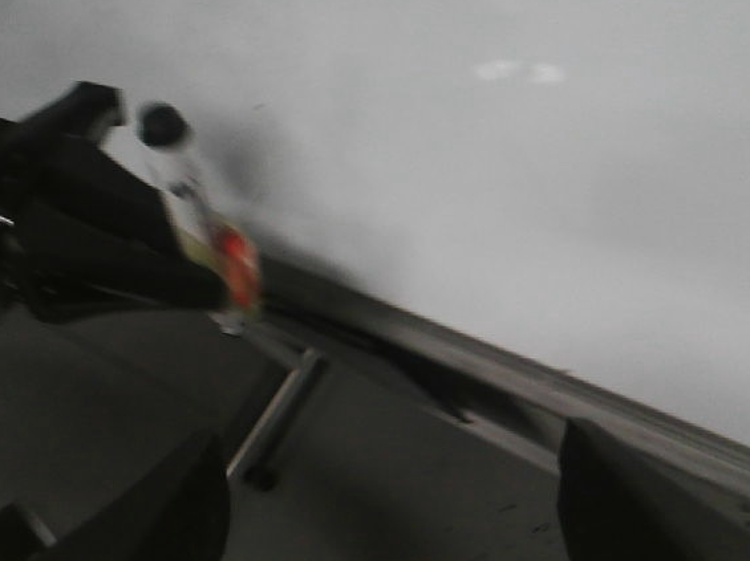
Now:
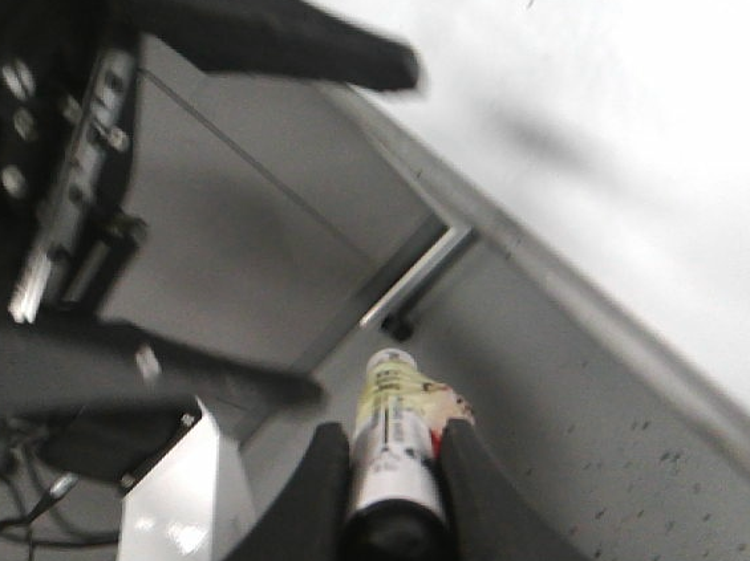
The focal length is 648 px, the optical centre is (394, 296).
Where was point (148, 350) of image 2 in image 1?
moved
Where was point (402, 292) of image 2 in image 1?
[260, 440]
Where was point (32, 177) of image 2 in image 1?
out of view
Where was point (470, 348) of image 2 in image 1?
[338, 478]
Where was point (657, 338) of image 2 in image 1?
[410, 311]
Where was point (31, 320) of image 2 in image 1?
out of view
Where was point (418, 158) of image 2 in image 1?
hidden
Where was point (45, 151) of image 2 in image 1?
out of view
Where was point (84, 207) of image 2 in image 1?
out of view
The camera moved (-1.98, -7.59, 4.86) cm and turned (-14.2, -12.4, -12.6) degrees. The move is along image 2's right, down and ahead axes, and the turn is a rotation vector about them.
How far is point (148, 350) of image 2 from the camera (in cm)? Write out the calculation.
In image 1: it moved, so can't triangulate
Depth ≈ 16.6 cm
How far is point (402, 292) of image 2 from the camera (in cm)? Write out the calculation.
In image 1: (260, 440)
Lens distortion: small
Corrected for the turn = (260, 440) rotated by (14.2, 12.4, 12.6) degrees = (393, 260)
Parallax in y = 260 - 292 = -32 px
Pixels from centre = 260 - 296 = -36 px
Depth = (focal length * move down - pixels from centre * move ahead) / parallax = (648 * (-7.59) - (-36) * 4.86) / (-32) = (-4918.32 - (-174.96)) / (-32) = -4743.36 / (-32) = 148.2 cm
